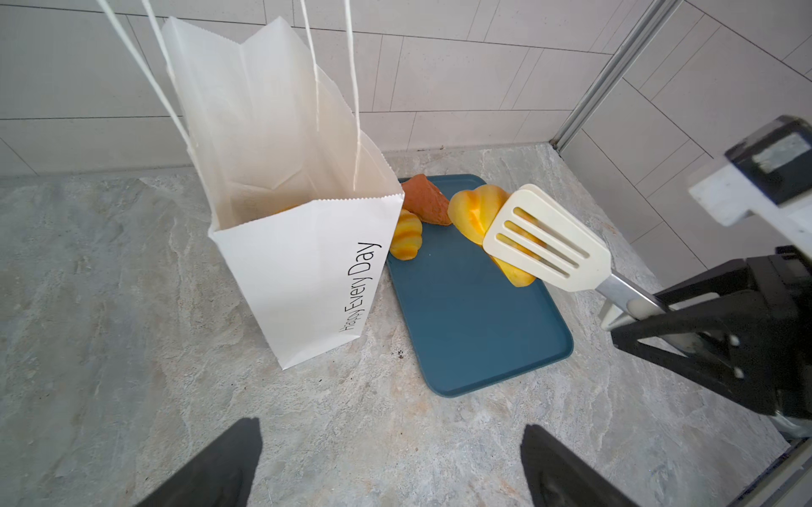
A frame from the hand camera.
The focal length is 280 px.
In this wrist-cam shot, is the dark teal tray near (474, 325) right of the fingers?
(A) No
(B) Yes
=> B
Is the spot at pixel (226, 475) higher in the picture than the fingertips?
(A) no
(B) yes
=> A
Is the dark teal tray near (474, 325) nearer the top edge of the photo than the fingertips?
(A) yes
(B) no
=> A
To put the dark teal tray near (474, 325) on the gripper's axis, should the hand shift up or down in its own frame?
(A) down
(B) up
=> A
